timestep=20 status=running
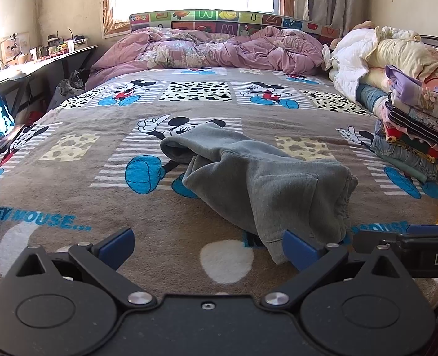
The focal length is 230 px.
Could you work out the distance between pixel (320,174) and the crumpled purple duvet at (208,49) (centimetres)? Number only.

134.9

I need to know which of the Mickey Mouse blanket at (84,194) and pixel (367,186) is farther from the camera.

pixel (367,186)

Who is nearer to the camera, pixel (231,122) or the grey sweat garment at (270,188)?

grey sweat garment at (270,188)

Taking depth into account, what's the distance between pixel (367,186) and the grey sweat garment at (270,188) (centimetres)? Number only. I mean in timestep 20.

28.4

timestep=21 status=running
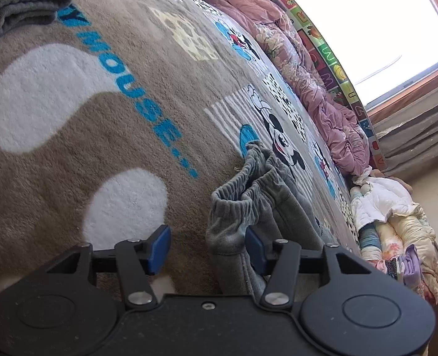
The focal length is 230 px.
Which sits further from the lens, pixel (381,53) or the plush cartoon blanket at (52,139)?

pixel (381,53)

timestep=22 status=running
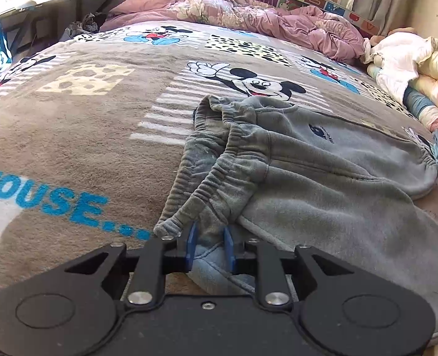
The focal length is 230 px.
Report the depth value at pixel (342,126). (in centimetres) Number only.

33.6

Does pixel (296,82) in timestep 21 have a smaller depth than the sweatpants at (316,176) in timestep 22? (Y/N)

N

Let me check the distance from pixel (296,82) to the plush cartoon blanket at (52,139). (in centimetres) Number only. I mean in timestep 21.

142.4

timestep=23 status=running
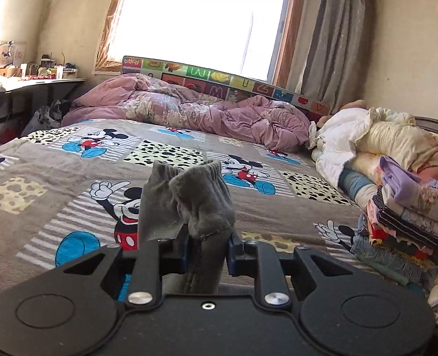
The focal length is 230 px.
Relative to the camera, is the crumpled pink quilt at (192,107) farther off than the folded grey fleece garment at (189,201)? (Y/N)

Y

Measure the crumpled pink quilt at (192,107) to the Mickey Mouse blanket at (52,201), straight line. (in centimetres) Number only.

115.1

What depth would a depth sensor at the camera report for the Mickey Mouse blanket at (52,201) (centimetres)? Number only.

40.4

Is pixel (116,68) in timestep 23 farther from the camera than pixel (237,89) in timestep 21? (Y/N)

Y

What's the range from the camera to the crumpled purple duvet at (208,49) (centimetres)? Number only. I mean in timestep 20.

134.3

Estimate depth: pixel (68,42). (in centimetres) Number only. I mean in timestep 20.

124.7

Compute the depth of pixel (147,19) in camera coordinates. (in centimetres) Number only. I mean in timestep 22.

99.0

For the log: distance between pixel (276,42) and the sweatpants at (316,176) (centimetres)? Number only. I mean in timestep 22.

106.5

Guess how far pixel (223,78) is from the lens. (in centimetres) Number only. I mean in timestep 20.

106.9

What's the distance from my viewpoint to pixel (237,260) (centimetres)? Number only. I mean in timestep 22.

9.6

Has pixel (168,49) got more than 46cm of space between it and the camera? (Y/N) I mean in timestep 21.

N

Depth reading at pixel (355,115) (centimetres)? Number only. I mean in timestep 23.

110.1

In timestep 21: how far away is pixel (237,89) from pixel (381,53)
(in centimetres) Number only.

168.3

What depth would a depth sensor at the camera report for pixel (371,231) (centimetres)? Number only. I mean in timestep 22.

17.5

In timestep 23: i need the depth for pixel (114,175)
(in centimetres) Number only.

60.0

